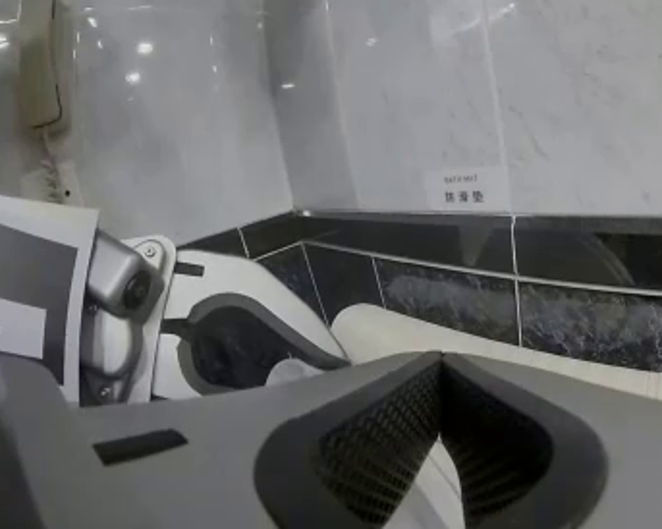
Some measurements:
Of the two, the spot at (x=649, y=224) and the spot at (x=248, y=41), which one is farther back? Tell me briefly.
The spot at (x=248, y=41), I'd say.
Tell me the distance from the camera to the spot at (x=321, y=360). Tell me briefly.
Approximately 6.8 inches.
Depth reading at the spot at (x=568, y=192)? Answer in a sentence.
Its depth is about 6.9 inches.
